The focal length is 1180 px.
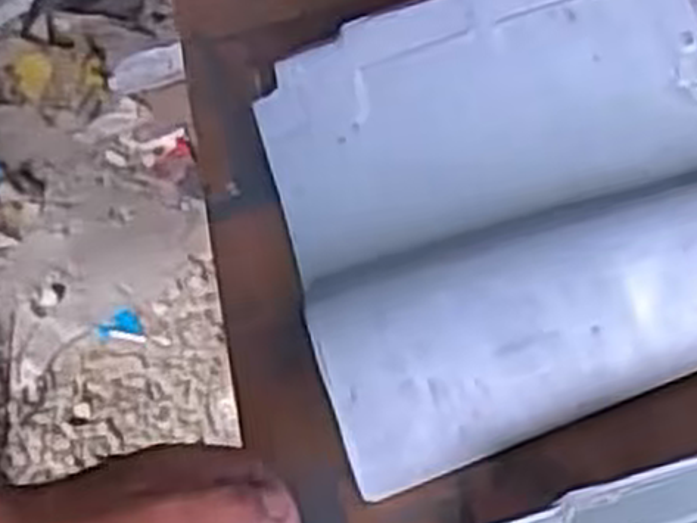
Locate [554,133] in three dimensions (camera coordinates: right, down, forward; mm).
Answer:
(137, -85, 772)

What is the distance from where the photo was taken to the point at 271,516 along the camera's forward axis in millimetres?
543

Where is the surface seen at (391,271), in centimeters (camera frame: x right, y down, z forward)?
(2.6, 0.6, 68.2)

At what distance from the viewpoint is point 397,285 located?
2.182 feet

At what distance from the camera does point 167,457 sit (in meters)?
0.549

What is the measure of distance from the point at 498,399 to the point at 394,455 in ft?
0.206

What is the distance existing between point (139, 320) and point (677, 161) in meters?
1.171

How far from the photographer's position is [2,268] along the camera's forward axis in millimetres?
1850

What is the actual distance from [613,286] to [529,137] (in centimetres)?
17.2

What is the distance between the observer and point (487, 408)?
2.083ft

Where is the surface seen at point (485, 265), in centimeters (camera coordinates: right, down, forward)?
(7.7, 0.3, 65.3)

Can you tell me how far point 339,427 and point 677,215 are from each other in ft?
0.726

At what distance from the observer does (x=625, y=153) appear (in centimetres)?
75.5

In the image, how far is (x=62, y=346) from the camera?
1.761m

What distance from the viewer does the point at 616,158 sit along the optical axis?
75.7 cm

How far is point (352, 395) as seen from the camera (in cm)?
63.4

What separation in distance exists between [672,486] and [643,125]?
0.968 feet
